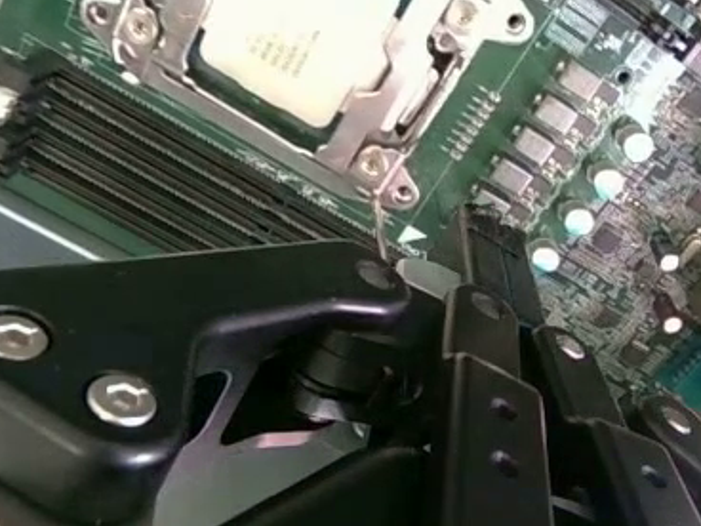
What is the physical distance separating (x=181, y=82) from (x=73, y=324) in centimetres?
14.1

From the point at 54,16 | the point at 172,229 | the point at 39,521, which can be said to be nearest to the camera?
the point at 39,521

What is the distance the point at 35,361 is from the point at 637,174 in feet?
0.57

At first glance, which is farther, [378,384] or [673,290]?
[673,290]

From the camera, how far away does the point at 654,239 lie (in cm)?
21.2

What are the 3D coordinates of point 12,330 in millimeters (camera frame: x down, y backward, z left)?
(7, -78, 33)

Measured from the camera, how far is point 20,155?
0.22 metres

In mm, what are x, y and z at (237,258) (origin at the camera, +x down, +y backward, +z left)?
(-1, -106, 15)

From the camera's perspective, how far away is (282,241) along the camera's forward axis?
230 mm

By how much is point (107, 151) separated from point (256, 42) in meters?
0.06

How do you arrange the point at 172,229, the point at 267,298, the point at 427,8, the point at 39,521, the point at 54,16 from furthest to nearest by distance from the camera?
the point at 172,229 → the point at 54,16 → the point at 427,8 → the point at 267,298 → the point at 39,521

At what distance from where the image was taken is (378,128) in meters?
0.20

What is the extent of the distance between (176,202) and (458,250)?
10.9cm

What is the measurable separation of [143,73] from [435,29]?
7.9 cm

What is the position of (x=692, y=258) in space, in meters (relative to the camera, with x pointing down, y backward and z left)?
(-0.002, -0.216, -0.101)

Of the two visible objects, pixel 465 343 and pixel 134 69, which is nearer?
pixel 465 343

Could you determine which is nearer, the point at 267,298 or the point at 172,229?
the point at 267,298

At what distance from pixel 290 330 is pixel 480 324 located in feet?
0.10

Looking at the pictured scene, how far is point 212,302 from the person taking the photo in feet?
0.31

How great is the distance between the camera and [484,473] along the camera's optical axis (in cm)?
8.1

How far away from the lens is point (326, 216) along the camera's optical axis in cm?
22.5

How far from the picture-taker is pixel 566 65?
19.2cm

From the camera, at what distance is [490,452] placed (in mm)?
84
